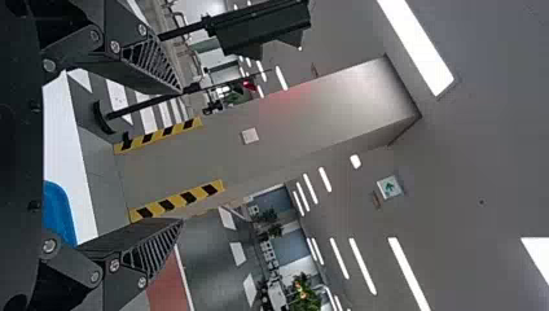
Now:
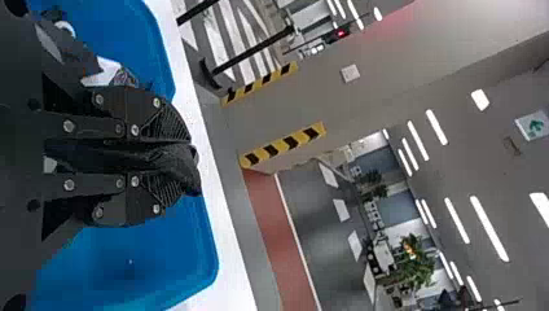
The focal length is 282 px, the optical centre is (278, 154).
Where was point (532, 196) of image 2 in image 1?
[389, 240]
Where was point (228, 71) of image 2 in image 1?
[126, 116]
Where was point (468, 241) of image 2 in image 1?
[347, 277]
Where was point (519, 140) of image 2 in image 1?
[380, 196]
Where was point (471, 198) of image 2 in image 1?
[350, 240]
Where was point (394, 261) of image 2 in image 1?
[286, 301]
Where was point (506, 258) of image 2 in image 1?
[375, 292]
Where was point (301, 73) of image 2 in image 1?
[203, 130]
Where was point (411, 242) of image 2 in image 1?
[301, 281]
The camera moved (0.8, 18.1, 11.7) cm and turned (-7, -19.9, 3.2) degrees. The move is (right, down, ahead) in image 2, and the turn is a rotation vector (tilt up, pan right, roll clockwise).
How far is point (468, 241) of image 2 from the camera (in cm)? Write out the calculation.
In image 1: (347, 277)
Lens distortion: small
Corrected for the turn = (347, 277) rotated by (7, 19.9, -3.2) degrees = (466, 247)
Shift in y = 247 - 241 = 6 px, too small to triangulate
Depth ≈ 723.4 cm
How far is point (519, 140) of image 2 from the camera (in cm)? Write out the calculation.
In image 1: (380, 196)
Lens distortion: small
Corrected for the turn = (380, 196) rotated by (7, 19.9, -3.2) degrees = (513, 156)
Shift in y = 156 - 140 = 16 px
Pixels from centre = 156 - 154 = 2 px
Depth = (focal length · move down - pixels from centre · move ahead) / shift = (282 · 18.1 - 2 · 11.7) / 16 = (5104.2 - 23.4) / 16 = 5080.8 / 16 = 317.6 cm
